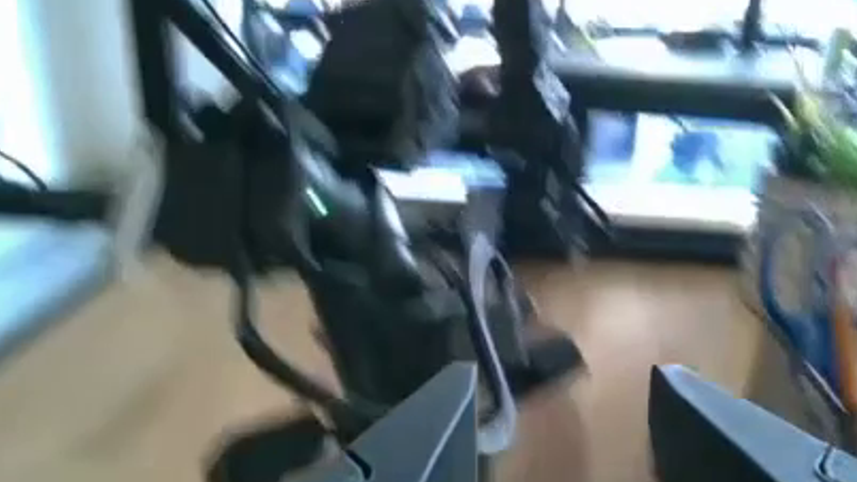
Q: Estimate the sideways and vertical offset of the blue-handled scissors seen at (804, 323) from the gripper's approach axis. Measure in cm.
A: Shift 13.9 centimetres right and 9.1 centimetres down.
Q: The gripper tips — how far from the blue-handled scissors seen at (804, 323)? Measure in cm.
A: 27.7 centimetres from the fingertips.
